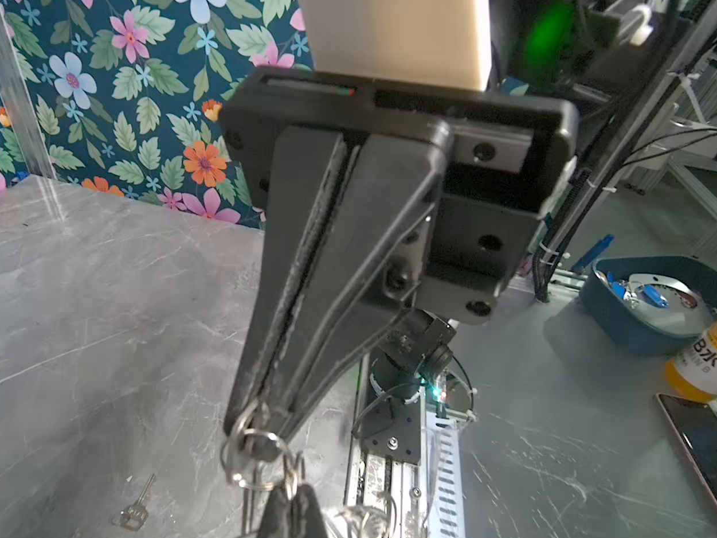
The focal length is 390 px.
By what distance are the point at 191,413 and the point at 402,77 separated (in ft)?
1.436

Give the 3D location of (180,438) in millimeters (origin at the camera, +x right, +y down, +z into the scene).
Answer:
(-206, 184, 409)

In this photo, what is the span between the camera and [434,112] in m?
0.117

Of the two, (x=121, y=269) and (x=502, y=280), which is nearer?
(x=502, y=280)

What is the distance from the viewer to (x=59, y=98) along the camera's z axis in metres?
0.656

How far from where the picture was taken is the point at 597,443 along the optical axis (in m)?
0.542

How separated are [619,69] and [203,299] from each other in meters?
0.519

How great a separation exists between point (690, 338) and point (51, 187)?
1.089m

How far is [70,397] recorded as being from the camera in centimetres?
40.7

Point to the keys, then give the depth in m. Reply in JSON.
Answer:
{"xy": [255, 451], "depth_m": 0.086}

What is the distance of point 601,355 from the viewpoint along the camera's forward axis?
0.659m

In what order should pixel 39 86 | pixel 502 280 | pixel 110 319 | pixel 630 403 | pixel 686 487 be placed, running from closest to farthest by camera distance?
pixel 502 280 → pixel 110 319 → pixel 686 487 → pixel 630 403 → pixel 39 86

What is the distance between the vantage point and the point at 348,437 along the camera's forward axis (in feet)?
1.519

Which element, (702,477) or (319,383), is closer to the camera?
(319,383)

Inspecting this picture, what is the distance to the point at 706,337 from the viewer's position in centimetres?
60.3

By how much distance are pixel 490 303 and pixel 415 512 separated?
14.56 inches

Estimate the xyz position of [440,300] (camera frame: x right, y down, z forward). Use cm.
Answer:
(2.8, 1.1, 14.4)

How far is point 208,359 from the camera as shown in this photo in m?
0.490
